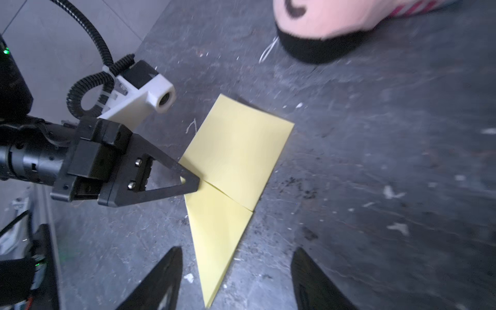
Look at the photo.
**Question:** If the end effector wanted to touch the plush doll, how should it shift along each of its own axes?
A: 72 mm to the left, then 111 mm up, then 108 mm forward B: 72 mm to the right, then 111 mm down, then 108 mm forward C: 72 mm to the right, then 111 mm up, then 108 mm forward D: 72 mm to the left, then 111 mm down, then 108 mm forward
**Answer:** C: 72 mm to the right, then 111 mm up, then 108 mm forward

**Question:** How far in front of the end effector tip, along its axis, is the paper @ (233, 152)?
A: 248 mm B: 127 mm C: 65 mm
**Answer:** B: 127 mm

**Question:** How big is the sideways gap from the hand to the paper @ (233, 152), and which way (mm)?
**Answer:** 3 mm to the left.

